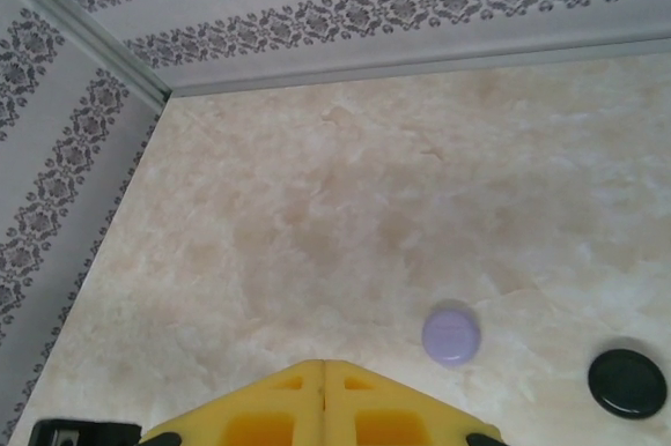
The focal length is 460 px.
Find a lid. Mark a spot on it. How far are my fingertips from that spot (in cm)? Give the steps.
Where the fingertips would meet: pixel (326, 383), depth ≈ 9.3 cm
Lid: pixel (627, 383), depth ≈ 32.6 cm
Forward = object depth − fingertip depth = 32.6 − 9.3 = 23.3 cm
Right of the fingertips ≈ 22.0 cm
Down from the fingertips ≈ 8.9 cm
Straight-line distance = √(forward² + right² + down²) = √(23.3² + 22.0² + 8.9²) = 33.3 cm
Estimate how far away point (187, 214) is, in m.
0.656
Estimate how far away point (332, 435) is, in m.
0.063
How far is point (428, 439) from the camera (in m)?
0.064
